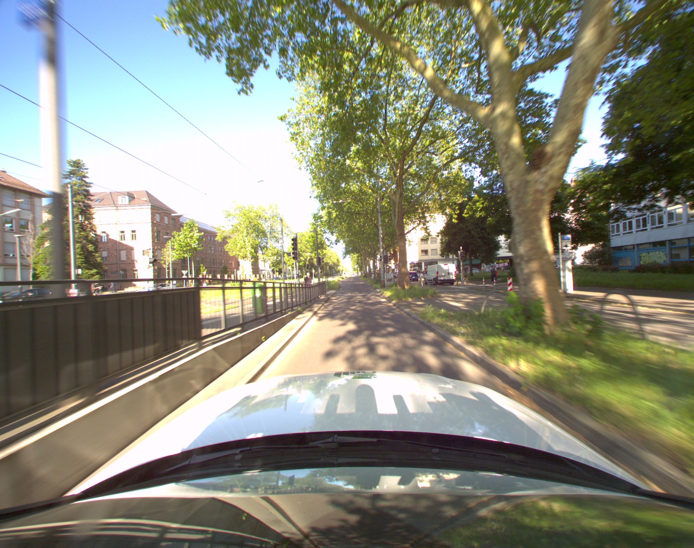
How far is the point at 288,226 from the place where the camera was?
74077mm

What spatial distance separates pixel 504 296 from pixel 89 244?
158 ft

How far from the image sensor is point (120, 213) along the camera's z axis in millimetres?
50666

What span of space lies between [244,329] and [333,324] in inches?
138

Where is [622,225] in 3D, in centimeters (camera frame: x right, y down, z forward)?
(3796, -655, 3636)

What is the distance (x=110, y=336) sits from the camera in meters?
2.29

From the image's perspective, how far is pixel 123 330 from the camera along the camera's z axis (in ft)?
7.91

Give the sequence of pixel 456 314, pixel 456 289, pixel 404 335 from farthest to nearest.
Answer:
1. pixel 456 289
2. pixel 456 314
3. pixel 404 335

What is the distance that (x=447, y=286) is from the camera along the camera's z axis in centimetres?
2483

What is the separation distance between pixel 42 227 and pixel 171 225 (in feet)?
81.7

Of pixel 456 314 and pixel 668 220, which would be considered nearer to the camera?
pixel 456 314

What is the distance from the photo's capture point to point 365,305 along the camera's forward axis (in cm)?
1311

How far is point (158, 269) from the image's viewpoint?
52.4 meters

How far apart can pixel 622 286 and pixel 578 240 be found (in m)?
11.6

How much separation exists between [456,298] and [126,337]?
13652 mm

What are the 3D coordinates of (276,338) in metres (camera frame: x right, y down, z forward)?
(-1.71, 1.49, 5.90)

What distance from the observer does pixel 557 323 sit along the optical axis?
4.18 m

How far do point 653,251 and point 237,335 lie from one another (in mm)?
47823

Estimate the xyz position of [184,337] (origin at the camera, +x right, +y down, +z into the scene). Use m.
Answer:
(-2.12, 0.81, 3.29)

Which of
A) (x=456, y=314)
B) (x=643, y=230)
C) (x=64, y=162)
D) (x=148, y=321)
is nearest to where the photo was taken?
(x=64, y=162)

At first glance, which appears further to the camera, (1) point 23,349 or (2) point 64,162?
(2) point 64,162

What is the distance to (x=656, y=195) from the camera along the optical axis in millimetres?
14285
